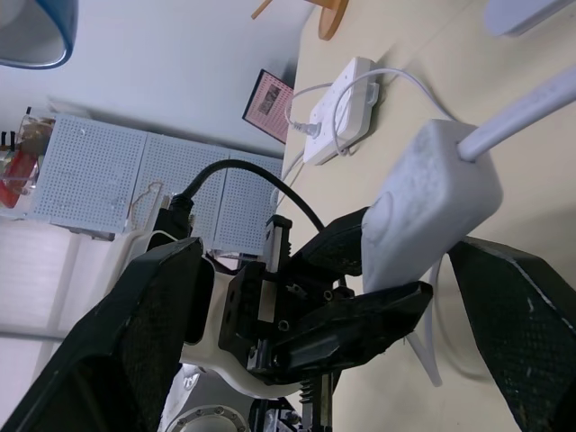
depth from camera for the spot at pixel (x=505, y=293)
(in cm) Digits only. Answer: 7.3
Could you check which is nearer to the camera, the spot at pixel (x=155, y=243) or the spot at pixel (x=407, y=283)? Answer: spot at pixel (x=407, y=283)
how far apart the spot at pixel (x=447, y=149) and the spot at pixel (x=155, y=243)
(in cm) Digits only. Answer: 12.0
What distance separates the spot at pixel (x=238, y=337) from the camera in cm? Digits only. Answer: 14.2
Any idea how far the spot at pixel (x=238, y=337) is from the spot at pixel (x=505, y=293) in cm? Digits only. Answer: 9.9
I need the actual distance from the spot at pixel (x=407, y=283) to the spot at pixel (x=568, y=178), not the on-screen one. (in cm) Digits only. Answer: 13.1
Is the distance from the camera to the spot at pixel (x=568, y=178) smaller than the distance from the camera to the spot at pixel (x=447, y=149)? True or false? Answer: false
